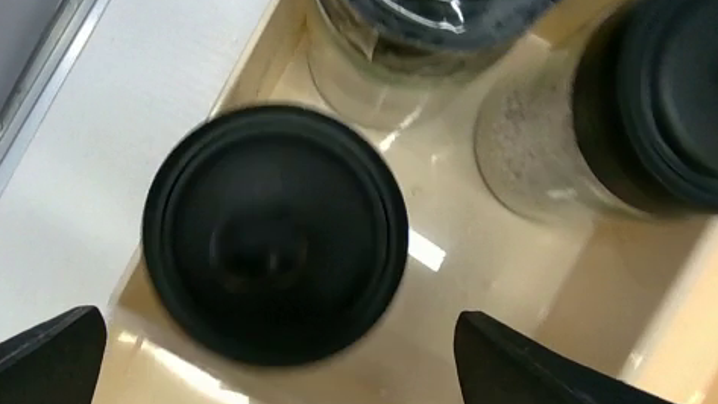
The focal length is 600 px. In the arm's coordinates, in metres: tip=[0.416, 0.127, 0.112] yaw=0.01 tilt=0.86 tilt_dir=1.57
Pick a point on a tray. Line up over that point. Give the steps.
Tray: at (645, 301)
Spot straight below the gripper: (278, 322)
Error right in the picture ≈ 0.116 m
Error up in the picture ≈ 0.002 m
Picture right, in the arm's axes = (cos(yaw), sin(yaw)) = (cos(0.01), sin(0.01)) = (1.000, 0.010)
Picture up, in the arm's axes = (-sin(yaw), cos(yaw)) = (-0.010, 1.000)
Move = error right × picture right + error up × picture up = 0.116 × (1.000, 0.010) + 0.002 × (-0.010, 1.000) = (0.116, 0.003) m
New position = tip + move = (0.416, 0.127) + (0.116, 0.003) = (0.532, 0.130) m
Length of the move = √(0.116² + 0.003²) = 0.116 m
Lined up already (within 0.02 m)? 0.116 ≥ 0.02, so no
